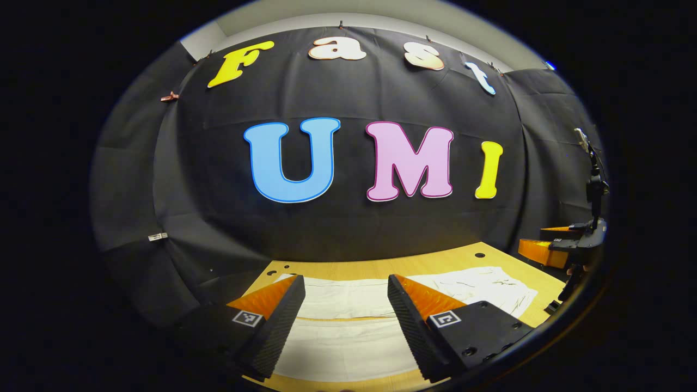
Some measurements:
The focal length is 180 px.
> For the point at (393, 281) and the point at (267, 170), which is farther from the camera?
point at (267, 170)
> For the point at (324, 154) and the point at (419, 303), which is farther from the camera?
point at (324, 154)
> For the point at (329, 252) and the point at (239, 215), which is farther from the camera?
point at (329, 252)
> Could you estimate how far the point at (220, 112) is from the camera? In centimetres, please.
46.1
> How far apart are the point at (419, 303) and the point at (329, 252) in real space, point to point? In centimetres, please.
63.4
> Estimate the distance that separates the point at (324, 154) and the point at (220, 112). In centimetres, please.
48.5
